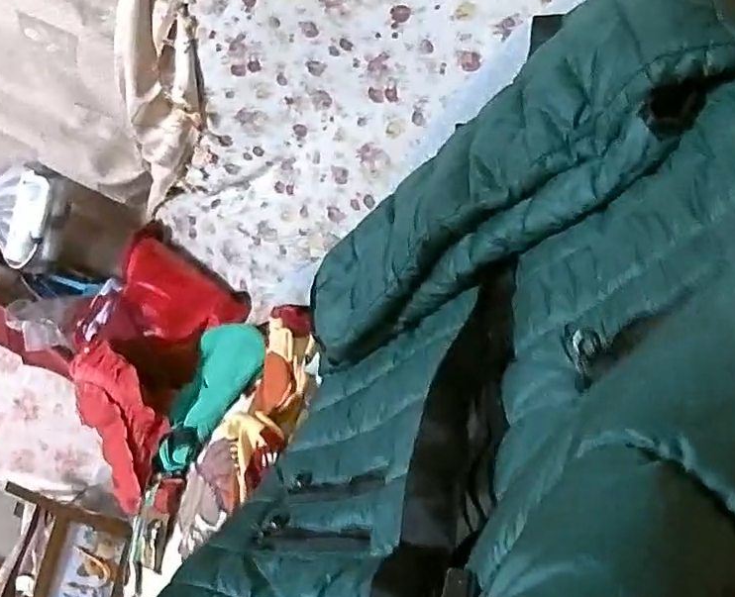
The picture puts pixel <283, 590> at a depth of 0.325 meters.
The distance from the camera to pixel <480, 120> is 0.391 meters.
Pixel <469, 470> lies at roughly 0.289 meters from the camera.
